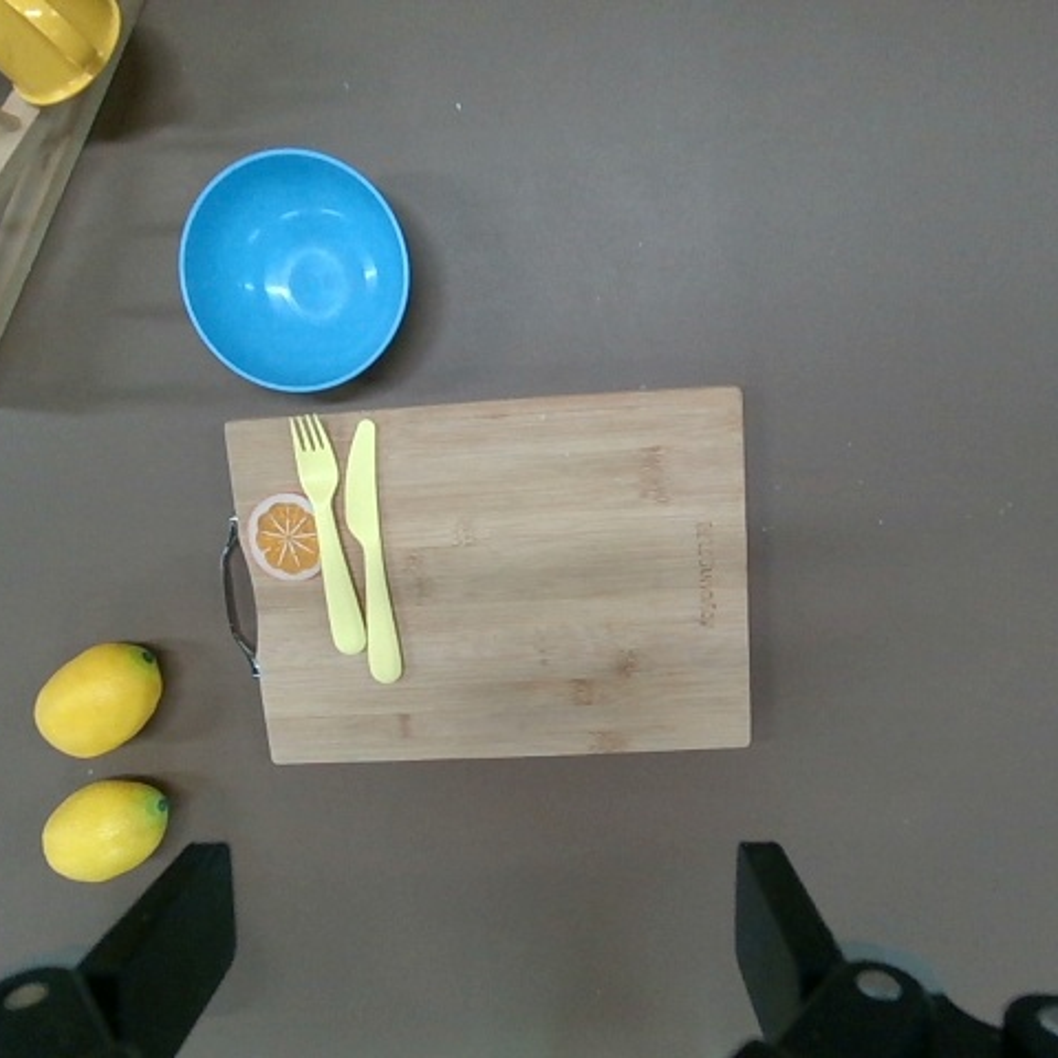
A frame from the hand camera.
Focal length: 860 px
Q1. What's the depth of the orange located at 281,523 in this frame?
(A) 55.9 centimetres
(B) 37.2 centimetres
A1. A

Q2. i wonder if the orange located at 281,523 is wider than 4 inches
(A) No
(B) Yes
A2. A

